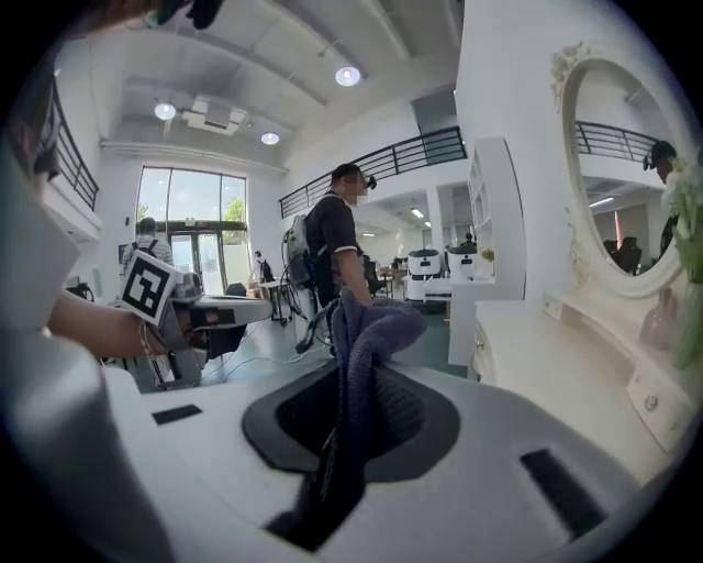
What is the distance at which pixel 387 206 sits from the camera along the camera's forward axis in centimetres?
436.7

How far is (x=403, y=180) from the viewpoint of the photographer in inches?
130.72

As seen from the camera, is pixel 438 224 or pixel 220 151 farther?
pixel 220 151

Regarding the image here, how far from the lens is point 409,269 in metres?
2.848

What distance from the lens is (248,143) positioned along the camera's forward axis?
429.8 cm

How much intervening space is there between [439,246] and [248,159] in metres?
6.300

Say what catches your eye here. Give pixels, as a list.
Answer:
- cloth (368, 330)

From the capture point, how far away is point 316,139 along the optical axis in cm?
443.9

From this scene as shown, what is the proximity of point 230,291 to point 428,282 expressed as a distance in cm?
358.3

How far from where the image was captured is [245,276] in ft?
16.713

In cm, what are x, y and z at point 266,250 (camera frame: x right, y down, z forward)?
(-312.6, -87.5, 549.4)

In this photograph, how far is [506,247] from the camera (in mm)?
960

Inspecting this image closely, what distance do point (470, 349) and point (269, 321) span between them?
3185 mm

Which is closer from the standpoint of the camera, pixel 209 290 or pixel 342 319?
pixel 342 319

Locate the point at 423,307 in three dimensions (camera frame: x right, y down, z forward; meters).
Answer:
(1.185, 0.556, 2.641)

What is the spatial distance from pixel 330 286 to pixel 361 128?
492.7cm

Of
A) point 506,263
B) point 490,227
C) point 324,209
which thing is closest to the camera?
point 324,209

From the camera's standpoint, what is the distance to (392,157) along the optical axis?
3.474 meters
